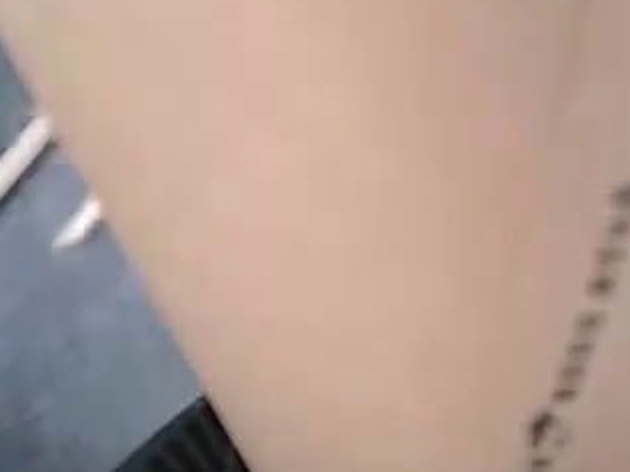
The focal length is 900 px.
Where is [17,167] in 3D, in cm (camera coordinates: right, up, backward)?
(-7.0, 1.6, -22.5)

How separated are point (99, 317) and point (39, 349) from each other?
0.016 meters

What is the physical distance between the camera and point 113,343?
0.769 ft

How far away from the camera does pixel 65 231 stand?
23.0cm

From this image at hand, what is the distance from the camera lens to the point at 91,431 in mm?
237

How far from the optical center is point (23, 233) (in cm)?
23.0

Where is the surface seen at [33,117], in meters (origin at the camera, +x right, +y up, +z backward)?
(-0.067, 0.028, -0.226)

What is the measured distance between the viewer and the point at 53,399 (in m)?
0.236

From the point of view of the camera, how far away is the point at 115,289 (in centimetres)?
23.2

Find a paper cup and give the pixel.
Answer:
(425, 165)

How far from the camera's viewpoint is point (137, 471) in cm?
10.3

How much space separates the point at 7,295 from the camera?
0.761 feet
